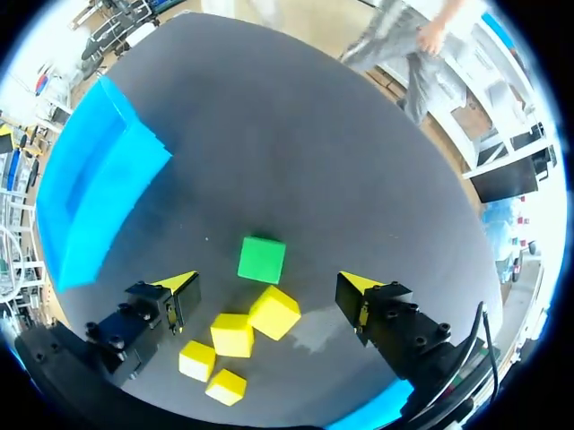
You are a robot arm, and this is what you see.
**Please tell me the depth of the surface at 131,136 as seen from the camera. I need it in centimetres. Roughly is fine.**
~11 centimetres

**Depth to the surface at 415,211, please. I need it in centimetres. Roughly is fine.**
~15 centimetres

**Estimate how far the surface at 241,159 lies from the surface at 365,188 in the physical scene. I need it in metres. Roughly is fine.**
~0.11 metres

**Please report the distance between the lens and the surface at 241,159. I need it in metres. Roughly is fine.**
~0.17 metres

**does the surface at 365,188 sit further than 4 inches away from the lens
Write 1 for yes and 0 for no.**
1

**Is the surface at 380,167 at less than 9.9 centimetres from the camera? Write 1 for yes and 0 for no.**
0

